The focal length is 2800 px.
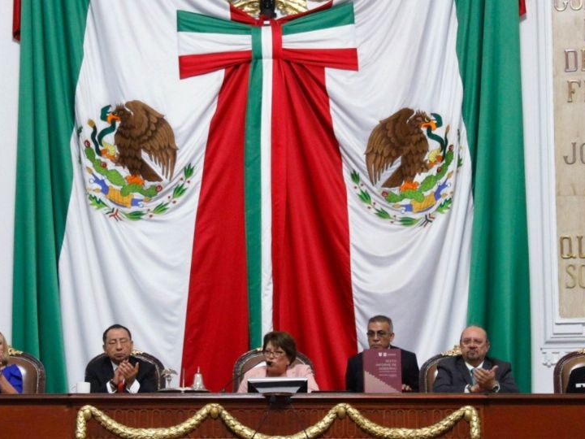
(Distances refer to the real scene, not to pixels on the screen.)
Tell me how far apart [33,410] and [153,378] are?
3462 millimetres

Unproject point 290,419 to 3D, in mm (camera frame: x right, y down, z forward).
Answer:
(-11, 1069, 14992)

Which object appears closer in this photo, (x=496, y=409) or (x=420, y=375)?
(x=496, y=409)

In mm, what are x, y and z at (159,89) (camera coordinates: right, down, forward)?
(-1050, -1024, 22106)

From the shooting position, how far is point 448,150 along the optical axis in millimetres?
21926

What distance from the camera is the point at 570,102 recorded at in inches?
853

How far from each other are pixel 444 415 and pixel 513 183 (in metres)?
6.63

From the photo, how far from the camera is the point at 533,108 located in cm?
2183

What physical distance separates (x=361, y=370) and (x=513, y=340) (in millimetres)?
2520

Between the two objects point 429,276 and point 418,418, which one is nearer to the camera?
point 418,418

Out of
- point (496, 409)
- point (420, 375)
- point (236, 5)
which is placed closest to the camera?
point (496, 409)

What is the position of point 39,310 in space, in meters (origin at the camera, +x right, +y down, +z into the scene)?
(-1.93, 0.70, 21.29)

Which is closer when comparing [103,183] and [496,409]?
[496,409]

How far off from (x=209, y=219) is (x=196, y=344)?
40.8 inches

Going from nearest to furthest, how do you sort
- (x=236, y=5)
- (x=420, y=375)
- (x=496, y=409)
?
1. (x=496, y=409)
2. (x=420, y=375)
3. (x=236, y=5)

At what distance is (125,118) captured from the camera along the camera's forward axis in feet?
72.3

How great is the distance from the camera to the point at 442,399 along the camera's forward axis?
15049 millimetres

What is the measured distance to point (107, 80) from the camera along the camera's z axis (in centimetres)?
2211

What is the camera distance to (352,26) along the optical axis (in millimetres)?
22283

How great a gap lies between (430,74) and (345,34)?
0.76 m

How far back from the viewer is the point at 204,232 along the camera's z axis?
21811mm

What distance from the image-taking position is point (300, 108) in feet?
72.5

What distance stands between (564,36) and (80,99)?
150 inches
